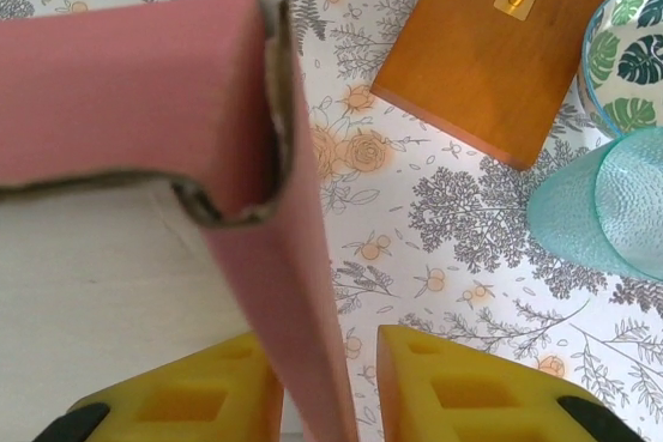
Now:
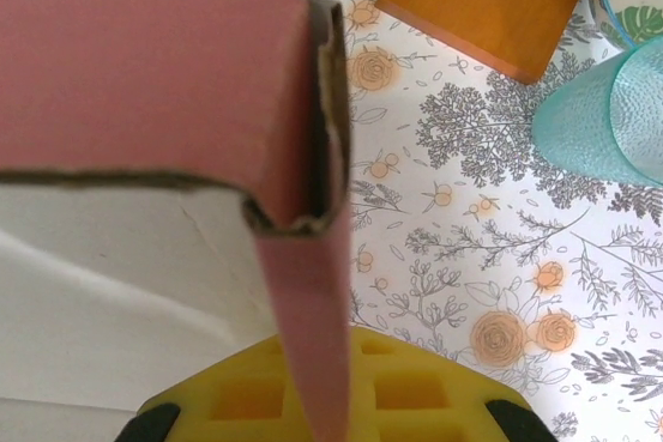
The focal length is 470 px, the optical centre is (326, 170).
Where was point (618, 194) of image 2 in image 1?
[619, 286]
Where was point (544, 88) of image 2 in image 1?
[538, 174]
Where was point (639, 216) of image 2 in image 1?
[644, 310]
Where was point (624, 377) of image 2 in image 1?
out of view
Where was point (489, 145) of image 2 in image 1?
[483, 230]
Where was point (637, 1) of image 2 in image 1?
[627, 93]
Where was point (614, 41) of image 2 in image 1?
[604, 130]
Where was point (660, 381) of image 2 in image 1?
out of view
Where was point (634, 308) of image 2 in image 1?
[646, 413]
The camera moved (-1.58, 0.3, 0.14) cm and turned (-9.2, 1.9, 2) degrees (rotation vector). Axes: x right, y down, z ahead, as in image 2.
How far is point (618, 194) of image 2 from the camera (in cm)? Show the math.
Same point in image 1: (619, 286)
Lens distortion: small
Without the rotation = (619, 286) rotated by (9.2, -1.9, -2) degrees = (594, 197)
Parallax in x = 594 - 618 = -24 px
Pixels from centre = 594 - 326 = 268 px
Depth = (focal length * move right - pixels from centre * move ahead) / parallax = (470 * (-1.58) - 268 * 0.14) / (-24) = (-742.6 - 37.52) / (-24) = -780.12 / (-24) = 32.5 cm
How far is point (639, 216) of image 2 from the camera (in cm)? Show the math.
Same point in image 1: (644, 310)
Lens distortion: small
Without the rotation = (644, 310) rotated by (9.2, -1.9, -2) degrees = (615, 219)
Parallax in x = 615 - 639 = -24 px
Pixels from centre = 615 - 326 = 289 px
Depth = (focal length * move right - pixels from centre * move ahead) / parallax = (470 * (-1.58) - 289 * 0.14) / (-24) = (-742.6 - 40.46) / (-24) = -783.06 / (-24) = 32.6 cm
